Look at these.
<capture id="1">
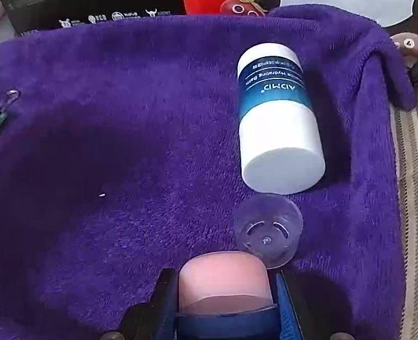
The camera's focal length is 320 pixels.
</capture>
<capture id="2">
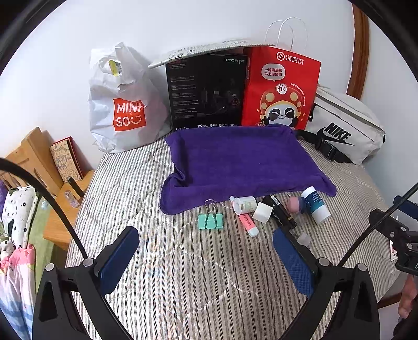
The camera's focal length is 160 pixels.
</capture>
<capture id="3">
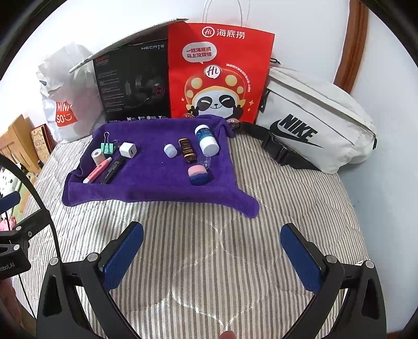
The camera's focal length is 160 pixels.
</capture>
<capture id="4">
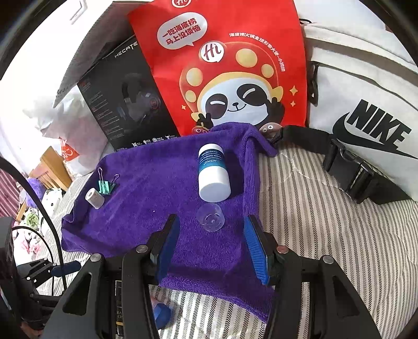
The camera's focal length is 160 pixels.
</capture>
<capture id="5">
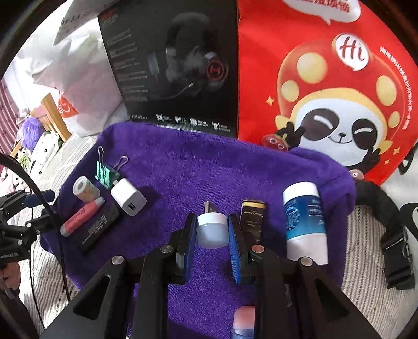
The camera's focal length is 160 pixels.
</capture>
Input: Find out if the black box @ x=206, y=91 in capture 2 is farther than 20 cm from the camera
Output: Yep.
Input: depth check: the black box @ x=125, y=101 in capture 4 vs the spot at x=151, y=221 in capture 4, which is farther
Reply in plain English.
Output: Between the black box @ x=125, y=101 in capture 4 and the spot at x=151, y=221 in capture 4, the more distant from the lens is the black box @ x=125, y=101 in capture 4.
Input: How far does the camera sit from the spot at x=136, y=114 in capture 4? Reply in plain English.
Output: The distance from the camera to the spot at x=136, y=114 in capture 4 is 28.1 cm.
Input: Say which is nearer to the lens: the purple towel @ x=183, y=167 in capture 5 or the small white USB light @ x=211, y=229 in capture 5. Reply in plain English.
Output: For the purple towel @ x=183, y=167 in capture 5 versus the small white USB light @ x=211, y=229 in capture 5, closer to the camera is the small white USB light.
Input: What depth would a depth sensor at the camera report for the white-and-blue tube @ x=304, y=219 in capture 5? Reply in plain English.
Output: The white-and-blue tube @ x=304, y=219 in capture 5 appears at a camera distance of 11.0 cm.
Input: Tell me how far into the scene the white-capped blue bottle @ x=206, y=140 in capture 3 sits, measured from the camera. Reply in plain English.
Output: Seen from the camera, the white-capped blue bottle @ x=206, y=140 in capture 3 lies at a depth of 32.4 cm.
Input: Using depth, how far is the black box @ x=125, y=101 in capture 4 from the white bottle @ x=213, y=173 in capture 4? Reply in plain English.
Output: The segment joining the black box @ x=125, y=101 in capture 4 and the white bottle @ x=213, y=173 in capture 4 has a length of 24.1 cm.
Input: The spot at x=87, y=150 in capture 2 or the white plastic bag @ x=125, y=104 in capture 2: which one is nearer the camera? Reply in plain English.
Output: Of the spot at x=87, y=150 in capture 2 and the white plastic bag @ x=125, y=104 in capture 2, the shallower in depth is the white plastic bag @ x=125, y=104 in capture 2.
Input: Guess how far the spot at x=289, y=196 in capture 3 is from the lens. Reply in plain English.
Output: The camera is separated from the spot at x=289, y=196 in capture 3 by 29.9 cm.
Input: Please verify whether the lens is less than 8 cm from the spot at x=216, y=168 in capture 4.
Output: Nope.
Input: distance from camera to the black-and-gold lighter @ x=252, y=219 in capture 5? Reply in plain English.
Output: From the lens, the black-and-gold lighter @ x=252, y=219 in capture 5 is about 13.8 cm away.
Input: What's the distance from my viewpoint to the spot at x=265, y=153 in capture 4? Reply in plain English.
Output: The spot at x=265, y=153 in capture 4 is at a depth of 22.4 cm.
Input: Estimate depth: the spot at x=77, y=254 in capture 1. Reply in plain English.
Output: Seen from the camera, the spot at x=77, y=254 in capture 1 lies at a depth of 14.6 cm.
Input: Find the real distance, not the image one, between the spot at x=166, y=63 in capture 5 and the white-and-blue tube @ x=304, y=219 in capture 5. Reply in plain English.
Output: In the real scene, the spot at x=166, y=63 in capture 5 and the white-and-blue tube @ x=304, y=219 in capture 5 are separated by 22.2 cm, point to point.
